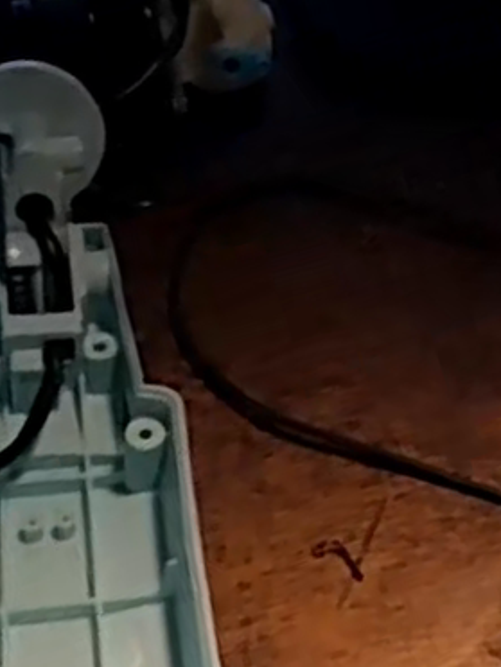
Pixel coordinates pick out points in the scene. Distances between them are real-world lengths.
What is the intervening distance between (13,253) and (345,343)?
0.119m

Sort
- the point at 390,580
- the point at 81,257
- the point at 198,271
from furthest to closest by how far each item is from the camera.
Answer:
the point at 198,271, the point at 81,257, the point at 390,580

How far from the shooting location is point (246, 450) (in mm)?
397

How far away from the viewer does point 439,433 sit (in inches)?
15.45

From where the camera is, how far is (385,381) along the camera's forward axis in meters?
0.409

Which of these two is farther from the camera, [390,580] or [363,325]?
[363,325]

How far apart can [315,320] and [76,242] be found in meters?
0.090

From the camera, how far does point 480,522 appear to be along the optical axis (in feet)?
1.210

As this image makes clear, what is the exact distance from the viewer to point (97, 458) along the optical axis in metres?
0.390

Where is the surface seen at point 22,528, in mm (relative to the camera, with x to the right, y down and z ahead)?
(-69, 59, 375)

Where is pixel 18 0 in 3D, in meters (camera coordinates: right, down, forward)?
(-0.083, -0.121, 0.430)

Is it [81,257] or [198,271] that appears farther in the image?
[198,271]

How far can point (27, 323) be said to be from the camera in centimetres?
38.2

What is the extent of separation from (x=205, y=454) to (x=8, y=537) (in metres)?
0.067

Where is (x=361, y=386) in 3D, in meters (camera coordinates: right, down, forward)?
(0.039, 0.018, 0.409)

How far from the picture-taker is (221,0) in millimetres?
456

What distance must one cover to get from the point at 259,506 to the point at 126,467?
0.147ft

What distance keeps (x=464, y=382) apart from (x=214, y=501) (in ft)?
0.311

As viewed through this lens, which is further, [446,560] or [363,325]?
[363,325]

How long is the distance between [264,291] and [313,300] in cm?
1.9

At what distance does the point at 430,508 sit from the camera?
0.375 metres

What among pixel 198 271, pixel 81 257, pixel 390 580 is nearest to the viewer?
pixel 390 580

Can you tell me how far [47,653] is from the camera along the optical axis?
0.347 meters
